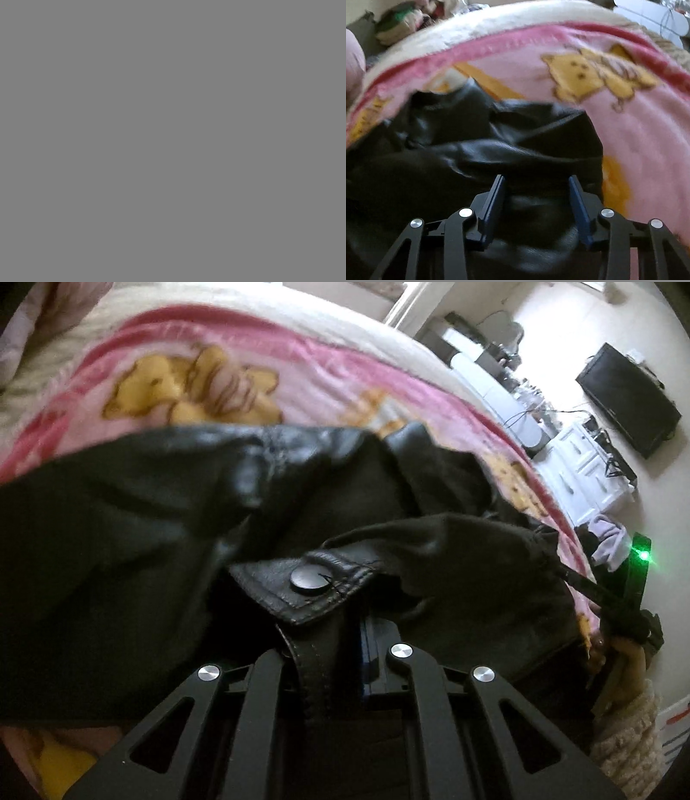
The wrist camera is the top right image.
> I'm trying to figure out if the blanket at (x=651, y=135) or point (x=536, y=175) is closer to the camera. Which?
Point (x=536, y=175).
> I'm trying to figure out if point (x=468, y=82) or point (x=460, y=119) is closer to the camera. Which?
Point (x=460, y=119).
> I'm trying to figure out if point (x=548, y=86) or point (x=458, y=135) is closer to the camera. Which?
Point (x=458, y=135).
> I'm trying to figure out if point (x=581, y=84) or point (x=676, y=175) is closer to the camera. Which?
Point (x=676, y=175).
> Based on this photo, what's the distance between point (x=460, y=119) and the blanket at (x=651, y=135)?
22.6 centimetres.
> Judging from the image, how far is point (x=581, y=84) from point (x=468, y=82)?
16.7 centimetres.
